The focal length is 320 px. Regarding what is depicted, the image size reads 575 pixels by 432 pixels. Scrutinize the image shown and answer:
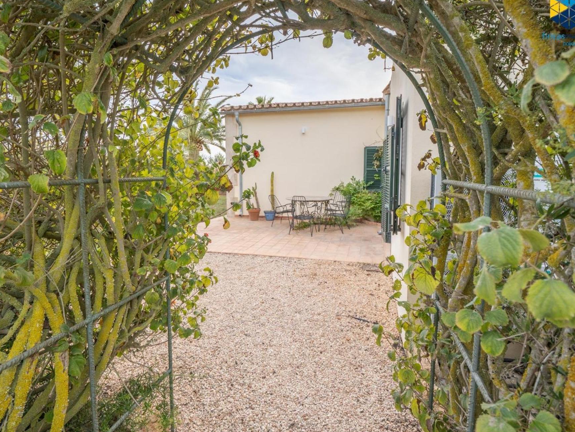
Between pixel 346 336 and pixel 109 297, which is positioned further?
pixel 346 336

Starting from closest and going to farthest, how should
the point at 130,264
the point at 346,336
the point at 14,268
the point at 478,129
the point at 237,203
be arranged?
the point at 478,129 → the point at 14,268 → the point at 130,264 → the point at 237,203 → the point at 346,336

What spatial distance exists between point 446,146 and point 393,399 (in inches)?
66.8

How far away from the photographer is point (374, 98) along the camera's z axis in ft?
25.3

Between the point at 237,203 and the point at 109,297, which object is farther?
the point at 237,203

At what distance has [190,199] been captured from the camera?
1.76 m

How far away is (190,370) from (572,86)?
8.74 feet

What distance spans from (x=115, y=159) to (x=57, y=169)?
37cm

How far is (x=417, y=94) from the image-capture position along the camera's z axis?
2401 millimetres

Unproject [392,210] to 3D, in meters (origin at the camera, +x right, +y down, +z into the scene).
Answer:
(1.23, -0.07, 3.68)

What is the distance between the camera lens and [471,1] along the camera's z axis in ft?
3.39

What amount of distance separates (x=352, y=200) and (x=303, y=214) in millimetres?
1361

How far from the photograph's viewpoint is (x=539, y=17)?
0.83 metres

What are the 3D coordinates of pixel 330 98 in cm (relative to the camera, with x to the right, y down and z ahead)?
(111, -307, 815)

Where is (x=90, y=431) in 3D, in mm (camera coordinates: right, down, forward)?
(-901, 985, 1505)

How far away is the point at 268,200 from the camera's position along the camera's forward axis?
9.07m

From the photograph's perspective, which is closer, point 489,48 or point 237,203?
point 489,48

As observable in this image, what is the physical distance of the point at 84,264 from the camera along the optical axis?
116cm

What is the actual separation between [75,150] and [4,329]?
67cm

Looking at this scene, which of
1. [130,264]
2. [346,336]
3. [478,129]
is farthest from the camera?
[346,336]

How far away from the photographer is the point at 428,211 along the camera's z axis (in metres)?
1.29

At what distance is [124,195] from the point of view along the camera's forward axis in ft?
4.80

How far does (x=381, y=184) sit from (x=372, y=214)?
5.36 feet
